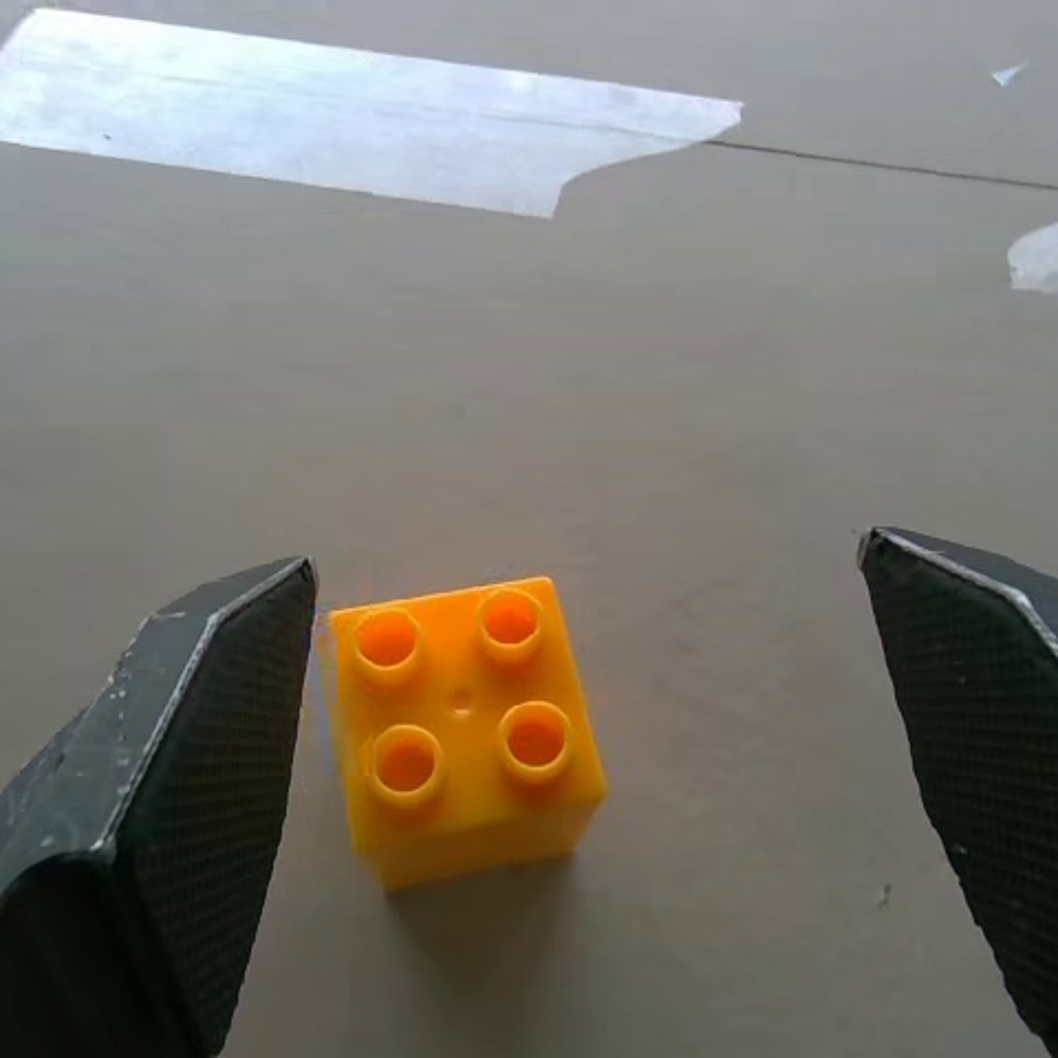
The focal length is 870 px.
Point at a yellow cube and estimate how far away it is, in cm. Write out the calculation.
Position in the image: (463, 728)
Edge pixels: (337, 755), (587, 706)
Span in the image = √((587 - 337)² + (755 - 706)²) = 255 px
Real span ≈ 3.4 cm
Distance = focal length · real span / span in the image = 870 · 3.4 / 255 = 11.6 cm
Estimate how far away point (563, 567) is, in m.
0.165
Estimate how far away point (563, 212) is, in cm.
22.8
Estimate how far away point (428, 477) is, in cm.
17.6
